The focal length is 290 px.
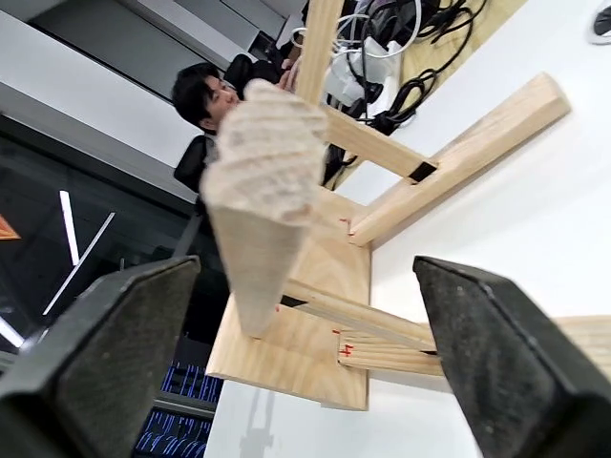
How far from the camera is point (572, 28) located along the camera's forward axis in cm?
23.6

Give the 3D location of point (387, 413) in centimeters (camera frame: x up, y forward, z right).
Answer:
(-14.0, 24.1, 6.8)

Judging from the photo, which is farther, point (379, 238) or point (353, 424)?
point (379, 238)

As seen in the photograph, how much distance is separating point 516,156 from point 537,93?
47mm

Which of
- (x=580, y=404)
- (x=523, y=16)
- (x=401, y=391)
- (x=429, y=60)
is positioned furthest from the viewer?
(x=429, y=60)

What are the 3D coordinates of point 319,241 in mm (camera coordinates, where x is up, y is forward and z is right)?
(4, 317, 16)

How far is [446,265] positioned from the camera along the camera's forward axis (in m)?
0.081

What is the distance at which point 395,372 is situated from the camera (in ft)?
0.819

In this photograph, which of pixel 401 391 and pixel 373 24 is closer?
pixel 401 391

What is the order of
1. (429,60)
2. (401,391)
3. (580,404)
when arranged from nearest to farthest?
(580,404) → (401,391) → (429,60)

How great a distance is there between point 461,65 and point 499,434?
447mm

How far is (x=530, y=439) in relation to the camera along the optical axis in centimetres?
4.9

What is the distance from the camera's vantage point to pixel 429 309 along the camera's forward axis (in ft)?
0.295

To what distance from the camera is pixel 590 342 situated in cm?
14.3

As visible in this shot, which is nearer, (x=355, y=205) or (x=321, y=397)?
(x=321, y=397)

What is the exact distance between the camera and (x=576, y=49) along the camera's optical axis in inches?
8.88

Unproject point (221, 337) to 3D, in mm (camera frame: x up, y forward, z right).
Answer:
(-76, 240, -69)

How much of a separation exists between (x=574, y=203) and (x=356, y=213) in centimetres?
20.5

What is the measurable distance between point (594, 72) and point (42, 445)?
1.111ft

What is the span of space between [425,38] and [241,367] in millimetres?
584

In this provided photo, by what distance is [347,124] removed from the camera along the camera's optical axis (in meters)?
0.240

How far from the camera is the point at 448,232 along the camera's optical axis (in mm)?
265
